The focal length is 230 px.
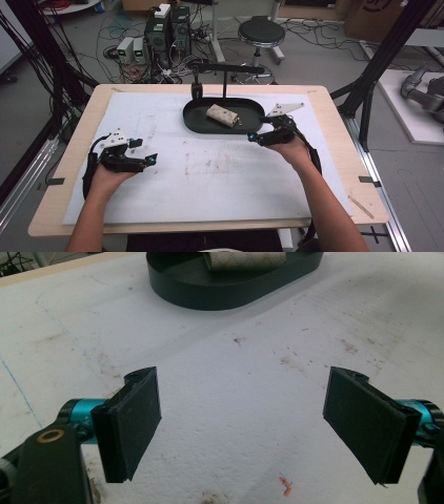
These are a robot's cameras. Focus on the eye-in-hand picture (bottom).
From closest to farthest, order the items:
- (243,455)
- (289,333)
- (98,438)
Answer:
1. (98,438)
2. (243,455)
3. (289,333)

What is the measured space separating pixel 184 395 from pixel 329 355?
5.79 inches

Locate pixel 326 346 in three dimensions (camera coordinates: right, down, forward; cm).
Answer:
(10.7, -3.3, 23.4)

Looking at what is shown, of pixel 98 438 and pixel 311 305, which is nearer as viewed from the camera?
pixel 98 438

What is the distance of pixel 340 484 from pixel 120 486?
0.448 feet

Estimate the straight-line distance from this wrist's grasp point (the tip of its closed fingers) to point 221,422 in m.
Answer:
0.060

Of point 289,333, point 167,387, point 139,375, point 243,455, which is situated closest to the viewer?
point 139,375

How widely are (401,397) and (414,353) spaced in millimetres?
76

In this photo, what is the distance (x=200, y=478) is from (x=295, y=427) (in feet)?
0.255

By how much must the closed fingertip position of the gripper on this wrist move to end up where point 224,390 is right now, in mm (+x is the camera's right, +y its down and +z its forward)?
(-8, 2, 74)

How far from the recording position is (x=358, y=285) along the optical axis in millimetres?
333

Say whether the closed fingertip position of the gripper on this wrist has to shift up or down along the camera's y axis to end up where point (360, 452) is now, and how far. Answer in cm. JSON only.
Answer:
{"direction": "down", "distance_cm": 1.9}

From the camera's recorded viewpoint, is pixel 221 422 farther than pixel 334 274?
No

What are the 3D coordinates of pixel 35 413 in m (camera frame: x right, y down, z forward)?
(-0.133, 0.025, 0.162)

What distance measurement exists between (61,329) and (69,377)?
7.0cm

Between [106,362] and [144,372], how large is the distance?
121 mm

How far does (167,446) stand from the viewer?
0.500ft

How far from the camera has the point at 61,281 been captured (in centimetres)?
28.1

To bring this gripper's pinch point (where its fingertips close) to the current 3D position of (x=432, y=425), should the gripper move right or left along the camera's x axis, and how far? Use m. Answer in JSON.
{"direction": "right", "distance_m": 0.057}

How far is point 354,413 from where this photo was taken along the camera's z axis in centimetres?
8.6

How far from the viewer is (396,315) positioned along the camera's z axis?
285 mm

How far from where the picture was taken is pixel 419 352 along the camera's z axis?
23.8cm

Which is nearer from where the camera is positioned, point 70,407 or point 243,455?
point 70,407

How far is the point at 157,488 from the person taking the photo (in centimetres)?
13.5

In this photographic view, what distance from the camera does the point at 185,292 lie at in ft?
0.803

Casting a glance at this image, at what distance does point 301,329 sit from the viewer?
9.84 inches

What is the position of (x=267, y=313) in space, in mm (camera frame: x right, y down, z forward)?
(53, -76, 266)
